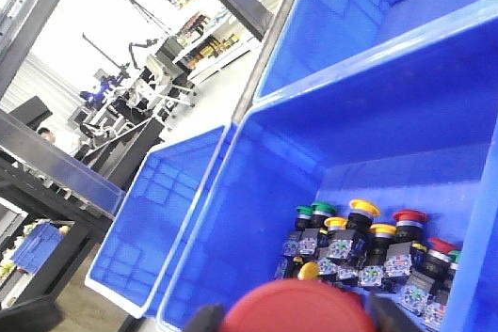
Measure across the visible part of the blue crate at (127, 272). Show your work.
True size ≈ 32.1 cm
Edge pixels: (117, 304), (188, 139)
Apparent size = √((188 - 117)² + (304 - 139)²) = 180 px
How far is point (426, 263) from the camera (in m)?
0.46
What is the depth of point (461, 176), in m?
0.49
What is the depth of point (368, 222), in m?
0.52
